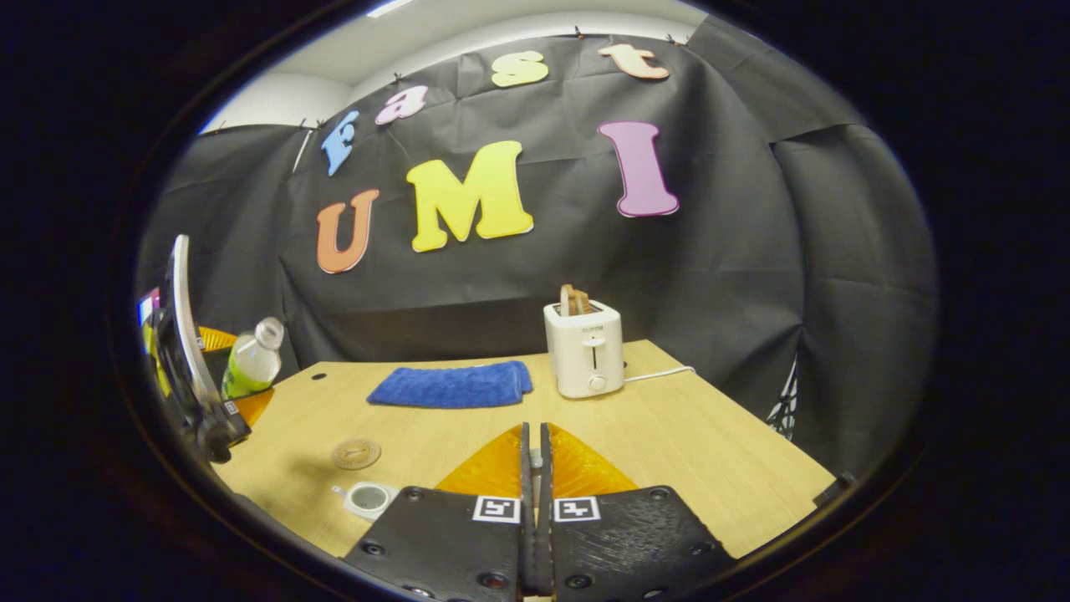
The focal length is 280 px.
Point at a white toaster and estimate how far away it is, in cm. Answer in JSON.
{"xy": [585, 341], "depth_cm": 43.6}
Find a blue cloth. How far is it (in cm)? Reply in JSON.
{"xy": [491, 385], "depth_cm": 55.7}
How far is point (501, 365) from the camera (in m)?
0.65
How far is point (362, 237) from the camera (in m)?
0.74
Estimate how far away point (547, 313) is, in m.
0.56
